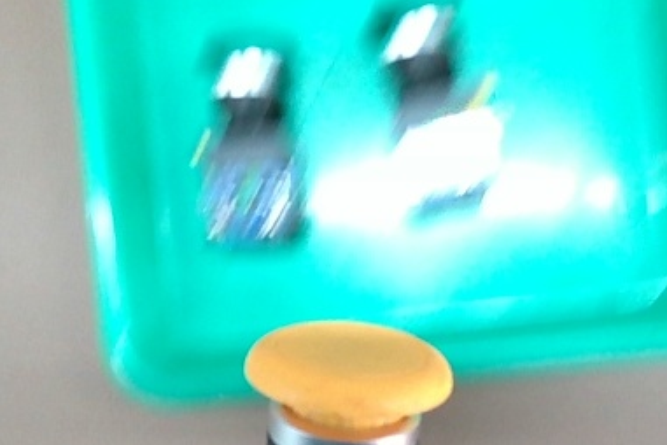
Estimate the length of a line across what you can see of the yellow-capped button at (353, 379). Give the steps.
Physical size ~ 3.9 cm
Endpoints: (247, 379), (452, 379)
Apparent size = 452 - 247 = 205 px
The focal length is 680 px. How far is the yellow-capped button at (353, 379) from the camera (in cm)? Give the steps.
Distance = focal length * physical size / apparent size = 680 * 3.9 / 205 = 12.9 cm
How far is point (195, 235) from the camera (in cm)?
29.0
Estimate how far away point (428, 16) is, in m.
0.253
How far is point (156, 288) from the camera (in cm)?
28.5
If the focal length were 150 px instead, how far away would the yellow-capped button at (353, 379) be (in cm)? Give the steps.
Distance = focal length * physical size / apparent size = 150 * 3.9 / 205 = 2.9 cm
